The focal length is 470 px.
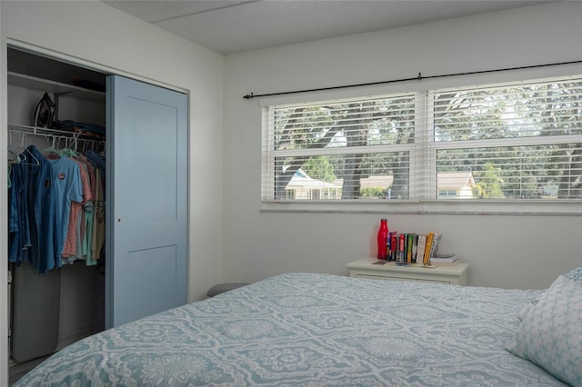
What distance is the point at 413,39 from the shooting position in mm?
3584

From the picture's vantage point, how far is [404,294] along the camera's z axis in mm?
2150

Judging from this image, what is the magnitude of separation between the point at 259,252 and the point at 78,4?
236 centimetres

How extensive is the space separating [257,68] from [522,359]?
3404 mm

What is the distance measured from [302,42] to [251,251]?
1864mm

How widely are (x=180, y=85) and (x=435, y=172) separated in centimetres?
213

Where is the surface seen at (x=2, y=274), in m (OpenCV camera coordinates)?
(-1.58, 0.45, 2.60)

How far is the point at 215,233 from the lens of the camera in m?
4.31

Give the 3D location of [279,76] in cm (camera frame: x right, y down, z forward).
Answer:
(-10, -101, 411)

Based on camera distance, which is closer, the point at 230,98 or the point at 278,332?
the point at 278,332

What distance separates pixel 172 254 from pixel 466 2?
2.86 metres

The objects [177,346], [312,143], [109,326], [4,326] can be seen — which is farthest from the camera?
[312,143]

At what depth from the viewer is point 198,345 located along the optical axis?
4.83ft

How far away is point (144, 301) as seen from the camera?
3.54 metres

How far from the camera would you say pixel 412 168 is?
143 inches

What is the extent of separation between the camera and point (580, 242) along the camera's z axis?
307 cm

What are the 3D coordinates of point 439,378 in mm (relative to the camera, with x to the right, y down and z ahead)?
(380, 473, 1211)

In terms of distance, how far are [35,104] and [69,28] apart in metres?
0.87

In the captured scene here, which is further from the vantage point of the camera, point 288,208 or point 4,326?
point 288,208

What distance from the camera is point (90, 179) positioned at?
346 cm

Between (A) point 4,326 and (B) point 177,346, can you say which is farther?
(A) point 4,326

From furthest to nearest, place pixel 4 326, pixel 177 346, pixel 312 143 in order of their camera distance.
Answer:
pixel 312 143
pixel 4 326
pixel 177 346

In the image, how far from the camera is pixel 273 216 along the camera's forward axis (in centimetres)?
414
